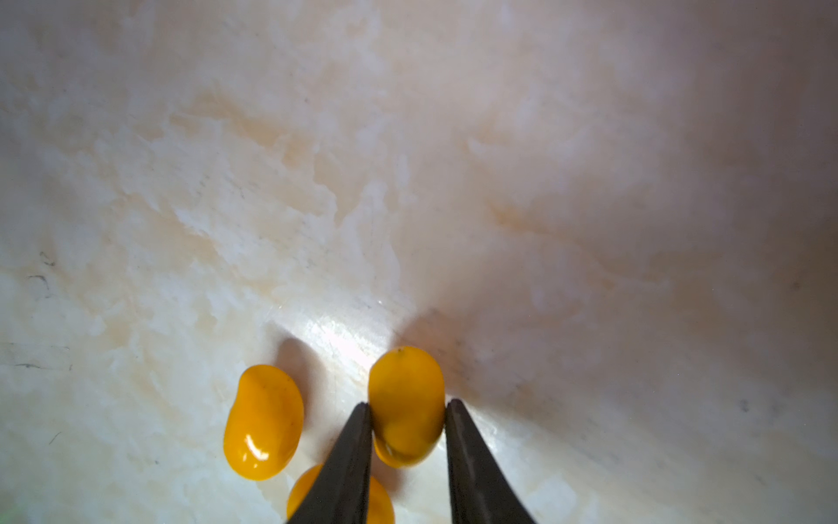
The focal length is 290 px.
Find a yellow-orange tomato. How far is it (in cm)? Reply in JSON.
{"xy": [263, 430], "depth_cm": 9.9}
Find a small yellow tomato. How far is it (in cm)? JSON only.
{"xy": [379, 497], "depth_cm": 10.2}
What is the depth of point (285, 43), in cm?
10.1
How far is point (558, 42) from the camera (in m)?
0.084
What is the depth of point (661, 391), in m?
0.090
